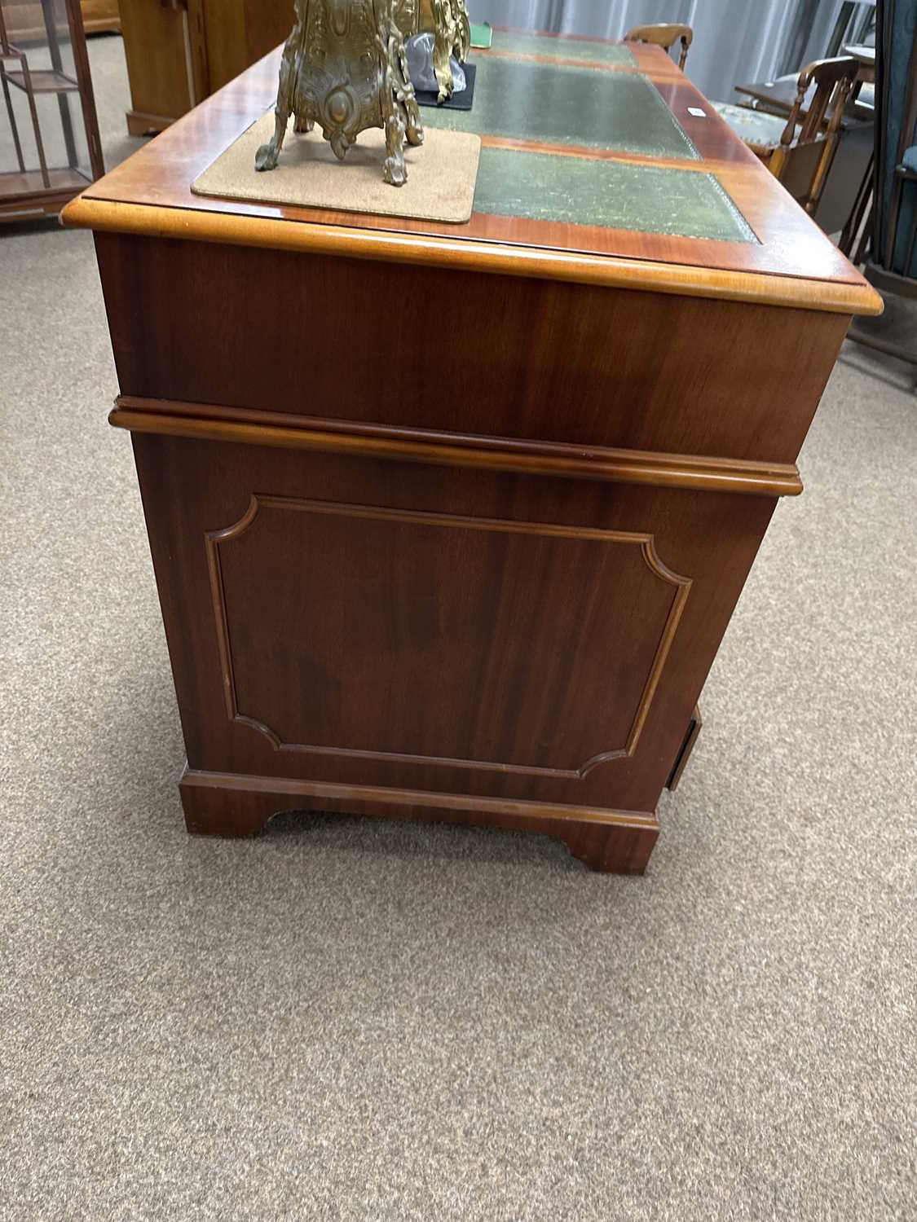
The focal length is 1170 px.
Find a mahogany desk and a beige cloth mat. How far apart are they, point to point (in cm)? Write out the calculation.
Mahogany desk: pixel (488, 490), depth ≈ 138.3 cm
Beige cloth mat: pixel (350, 175), depth ≈ 134.0 cm
Gap across the image ≈ 39.1 cm
Depth gap = 138.3 − 134.0 = 4.3 cm
Total distance = √(gap across the image² + depth gap²) = √(39.1² + 4.3²) = 39.3 cm
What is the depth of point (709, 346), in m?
1.26
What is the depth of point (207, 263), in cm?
122.7
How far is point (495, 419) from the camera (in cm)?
131.5
